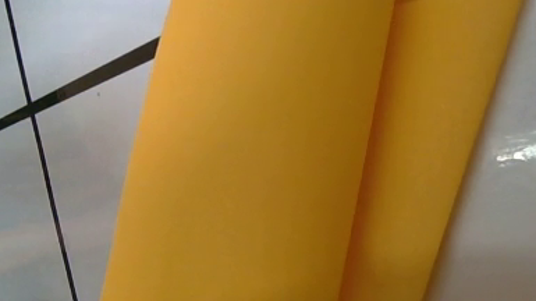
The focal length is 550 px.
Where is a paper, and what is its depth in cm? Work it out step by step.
Pixel: (220, 296)
Edge pixels: (125, 183), (426, 275)
Apparent size = √((426 − 125)² + (275 − 183)²) = 315 px
Physical size ≈ 4.8 cm
Distance from the camera = focal length × physical size ÷ apparent size = 550 × 4.8 ÷ 315 = 8.4 cm
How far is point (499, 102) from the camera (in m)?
0.072
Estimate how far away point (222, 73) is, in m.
0.074
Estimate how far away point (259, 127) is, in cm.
7.5
